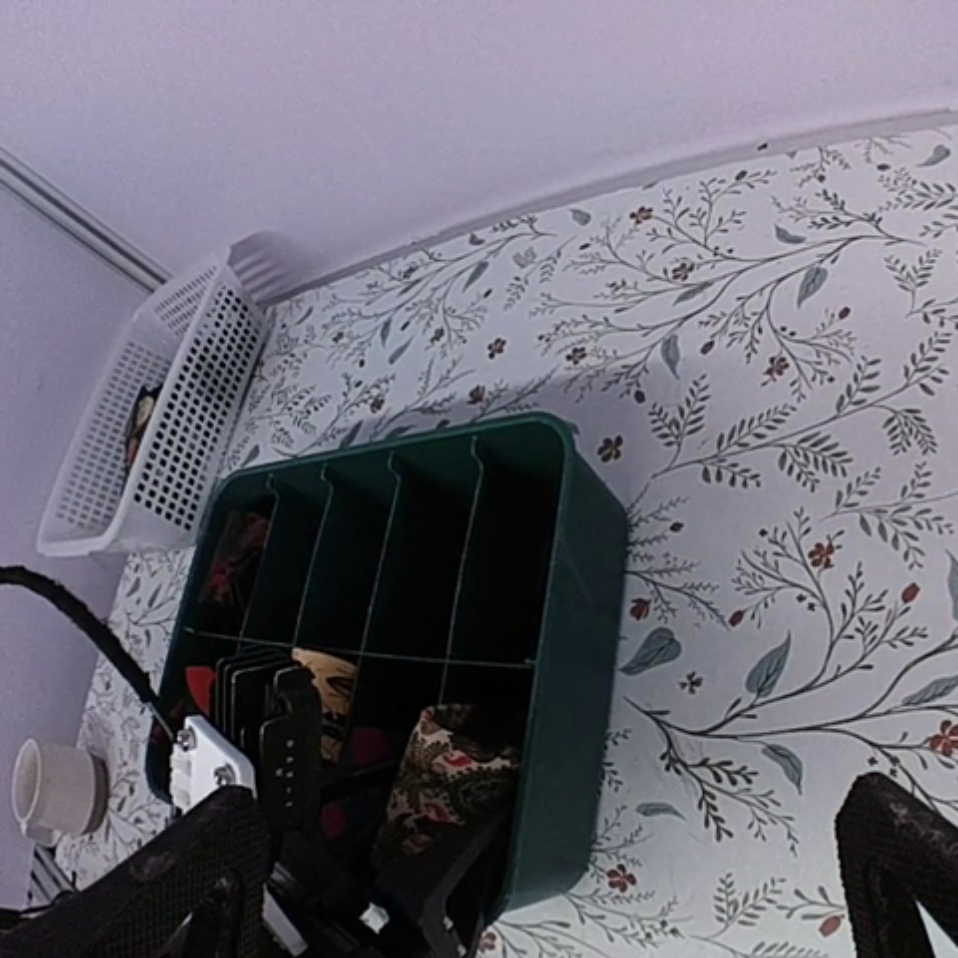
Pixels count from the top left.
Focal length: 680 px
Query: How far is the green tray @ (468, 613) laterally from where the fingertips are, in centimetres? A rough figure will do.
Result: 4 to the left
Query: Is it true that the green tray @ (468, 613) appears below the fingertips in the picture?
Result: no
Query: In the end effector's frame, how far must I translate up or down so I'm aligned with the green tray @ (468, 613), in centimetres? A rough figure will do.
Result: 11 down
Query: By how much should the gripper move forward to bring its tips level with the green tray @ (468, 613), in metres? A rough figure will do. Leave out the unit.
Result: 0.20
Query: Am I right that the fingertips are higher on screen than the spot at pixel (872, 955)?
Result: yes
